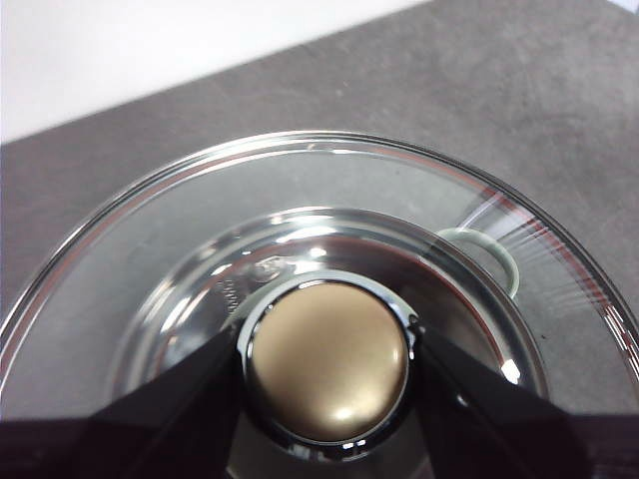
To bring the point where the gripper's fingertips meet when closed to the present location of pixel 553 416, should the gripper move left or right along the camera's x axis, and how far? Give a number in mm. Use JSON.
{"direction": "right", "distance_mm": 36}

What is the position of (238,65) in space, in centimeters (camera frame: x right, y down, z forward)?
(-12.9, -25.5, 66.3)

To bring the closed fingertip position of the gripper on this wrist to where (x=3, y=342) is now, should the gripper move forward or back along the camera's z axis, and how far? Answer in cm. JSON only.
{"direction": "forward", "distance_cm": 2.5}

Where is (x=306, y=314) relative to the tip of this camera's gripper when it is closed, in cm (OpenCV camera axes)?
(-0.5, -0.9, -2.4)

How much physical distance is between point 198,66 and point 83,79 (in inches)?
5.88

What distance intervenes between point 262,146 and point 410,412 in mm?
134

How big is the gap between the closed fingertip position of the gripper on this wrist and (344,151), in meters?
0.105

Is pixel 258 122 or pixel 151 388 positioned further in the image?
pixel 258 122

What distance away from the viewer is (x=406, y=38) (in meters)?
0.732

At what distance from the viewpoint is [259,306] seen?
0.113 m

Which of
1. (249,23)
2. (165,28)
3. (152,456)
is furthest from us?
(249,23)

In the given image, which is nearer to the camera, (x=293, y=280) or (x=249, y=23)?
(x=293, y=280)

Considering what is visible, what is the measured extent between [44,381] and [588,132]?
0.685 metres

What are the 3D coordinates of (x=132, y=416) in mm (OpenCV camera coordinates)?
(-34, 31, 79)

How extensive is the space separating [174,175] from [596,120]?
625 millimetres

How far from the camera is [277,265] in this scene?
0.195 meters

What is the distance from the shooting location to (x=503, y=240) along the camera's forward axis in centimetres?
20.1

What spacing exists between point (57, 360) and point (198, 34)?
43.3cm

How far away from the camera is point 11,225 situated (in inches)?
19.17

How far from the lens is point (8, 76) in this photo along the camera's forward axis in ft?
1.637

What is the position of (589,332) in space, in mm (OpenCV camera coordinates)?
(245, 87, 426)

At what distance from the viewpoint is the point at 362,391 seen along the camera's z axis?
0.100 metres

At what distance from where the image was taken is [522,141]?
59.3 centimetres

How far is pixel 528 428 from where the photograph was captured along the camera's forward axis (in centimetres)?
6.8

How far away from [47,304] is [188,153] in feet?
1.337

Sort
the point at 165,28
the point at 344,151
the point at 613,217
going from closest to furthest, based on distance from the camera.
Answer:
the point at 344,151 → the point at 613,217 → the point at 165,28
